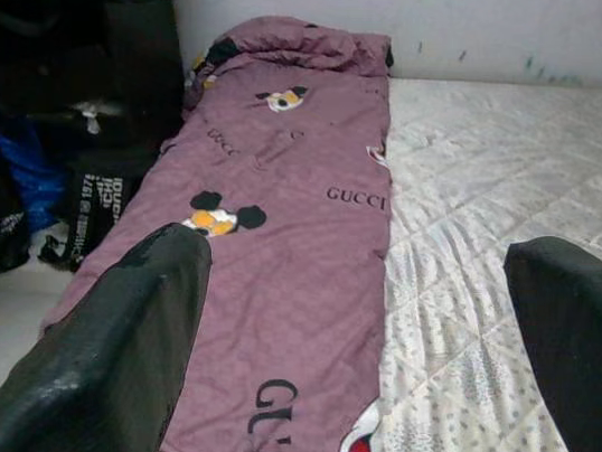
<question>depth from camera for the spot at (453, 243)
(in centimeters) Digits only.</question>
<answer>70.0</answer>
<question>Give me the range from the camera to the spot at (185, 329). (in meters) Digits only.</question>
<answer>0.085</answer>
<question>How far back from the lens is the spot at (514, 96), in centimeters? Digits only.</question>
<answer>118.8</answer>
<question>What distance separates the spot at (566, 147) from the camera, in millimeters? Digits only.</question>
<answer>956</answer>
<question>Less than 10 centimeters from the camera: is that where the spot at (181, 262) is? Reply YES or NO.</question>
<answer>YES</answer>
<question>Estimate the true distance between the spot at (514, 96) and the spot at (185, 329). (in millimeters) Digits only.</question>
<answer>1301</answer>
